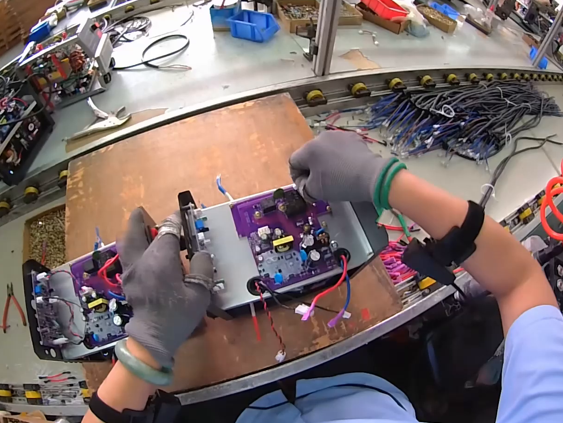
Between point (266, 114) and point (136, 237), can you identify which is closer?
point (136, 237)

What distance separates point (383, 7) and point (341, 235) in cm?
98.6

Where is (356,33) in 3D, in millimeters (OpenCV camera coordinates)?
(276, -653, 872)

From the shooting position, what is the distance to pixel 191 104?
0.672 meters

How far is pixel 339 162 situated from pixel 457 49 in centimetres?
119.4

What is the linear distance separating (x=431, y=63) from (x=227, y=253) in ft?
3.161

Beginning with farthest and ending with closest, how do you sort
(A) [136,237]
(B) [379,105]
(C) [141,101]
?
(B) [379,105] → (C) [141,101] → (A) [136,237]

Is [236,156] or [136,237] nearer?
[136,237]

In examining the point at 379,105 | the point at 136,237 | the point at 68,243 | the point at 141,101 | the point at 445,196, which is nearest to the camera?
the point at 445,196

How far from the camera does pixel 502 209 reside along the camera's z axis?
25.77 inches

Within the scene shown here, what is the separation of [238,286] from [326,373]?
3.066 feet

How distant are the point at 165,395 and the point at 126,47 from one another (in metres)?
1.109

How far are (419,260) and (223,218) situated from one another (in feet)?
0.875

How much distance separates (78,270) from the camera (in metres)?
0.337

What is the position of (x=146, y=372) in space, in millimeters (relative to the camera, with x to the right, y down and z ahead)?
(-128, 153, 215)

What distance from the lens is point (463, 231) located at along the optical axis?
0.244 meters

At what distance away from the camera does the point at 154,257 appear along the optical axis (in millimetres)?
269

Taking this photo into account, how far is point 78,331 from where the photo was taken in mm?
313

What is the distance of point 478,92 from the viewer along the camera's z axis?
32.68 inches

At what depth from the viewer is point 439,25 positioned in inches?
37.99

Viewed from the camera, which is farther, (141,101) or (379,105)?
(379,105)

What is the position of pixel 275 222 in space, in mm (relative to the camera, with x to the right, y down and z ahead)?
(-8, 14, 382)

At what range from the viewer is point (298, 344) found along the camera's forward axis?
440 mm
